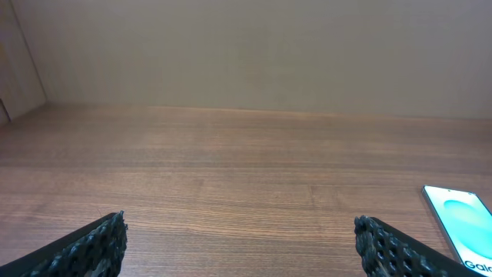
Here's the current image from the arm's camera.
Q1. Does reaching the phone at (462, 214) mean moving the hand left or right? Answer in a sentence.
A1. To line up with the phone at (462, 214), the gripper must shift right.

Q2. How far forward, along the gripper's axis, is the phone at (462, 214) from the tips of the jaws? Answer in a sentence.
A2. Projected onto the approach axis, the distance from the fingertips to the phone at (462, 214) comes to 18.1 centimeters.

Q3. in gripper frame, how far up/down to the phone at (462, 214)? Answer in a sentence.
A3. The TCP, moving up or down in the gripper frame to center on the phone at (462, 214), needs to go 16.1 centimeters down.

